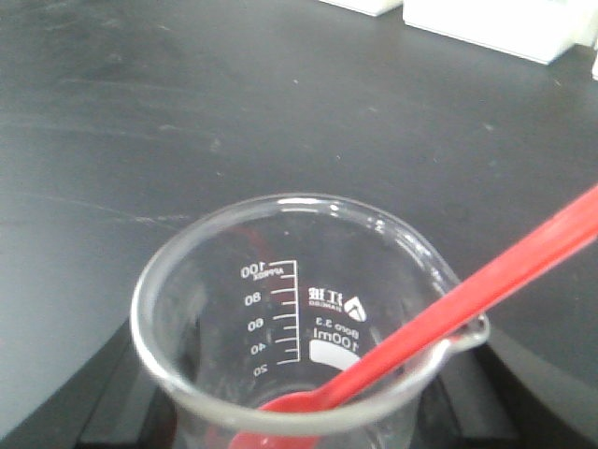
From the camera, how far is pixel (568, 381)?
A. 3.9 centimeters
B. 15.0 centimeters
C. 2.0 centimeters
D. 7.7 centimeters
D. 7.7 centimeters
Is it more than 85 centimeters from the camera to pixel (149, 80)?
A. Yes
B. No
B. No
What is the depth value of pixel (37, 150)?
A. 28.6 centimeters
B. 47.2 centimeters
A. 28.6 centimeters
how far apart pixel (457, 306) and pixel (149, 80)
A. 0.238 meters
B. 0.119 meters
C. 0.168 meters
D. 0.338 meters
D. 0.338 meters
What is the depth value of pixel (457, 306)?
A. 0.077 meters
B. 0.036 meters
A. 0.077 meters
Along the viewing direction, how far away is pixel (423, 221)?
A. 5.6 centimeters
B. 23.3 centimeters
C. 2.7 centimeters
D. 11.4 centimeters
B. 23.3 centimeters
